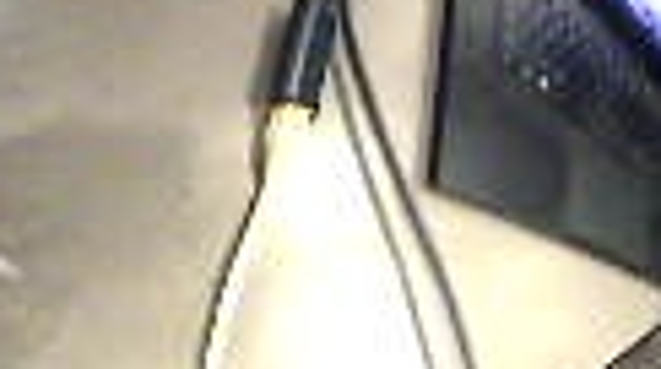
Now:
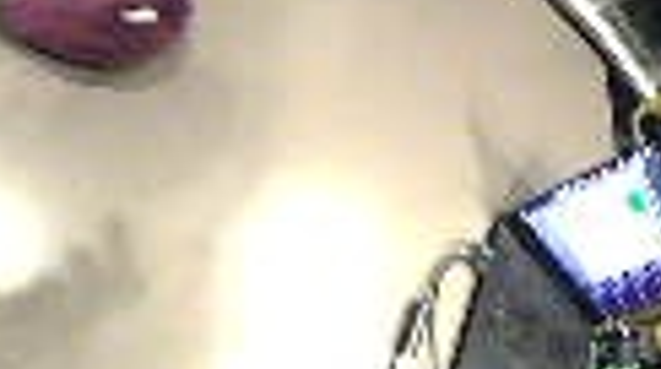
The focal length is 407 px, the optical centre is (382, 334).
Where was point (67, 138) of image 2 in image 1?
out of view
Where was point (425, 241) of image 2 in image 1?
out of view
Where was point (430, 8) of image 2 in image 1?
out of view
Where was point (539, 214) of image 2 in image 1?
out of view
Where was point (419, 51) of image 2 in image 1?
out of view
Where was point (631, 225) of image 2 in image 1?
out of view
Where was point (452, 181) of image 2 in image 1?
out of view
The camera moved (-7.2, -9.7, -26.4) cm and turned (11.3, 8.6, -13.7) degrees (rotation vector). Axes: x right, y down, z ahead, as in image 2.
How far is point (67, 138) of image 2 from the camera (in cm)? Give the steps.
Same point in image 1: out of view, so can't triangulate
Estimated depth ~ 23.3 cm
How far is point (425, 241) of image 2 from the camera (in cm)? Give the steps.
Same point in image 1: out of view, so can't triangulate
Estimated depth ~ 46.5 cm
